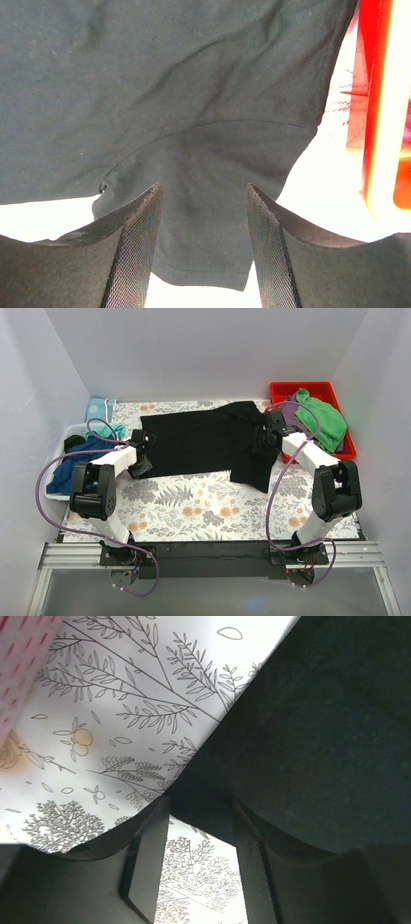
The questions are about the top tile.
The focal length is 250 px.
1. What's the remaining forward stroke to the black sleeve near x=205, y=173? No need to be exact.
About 2 in, forward only.
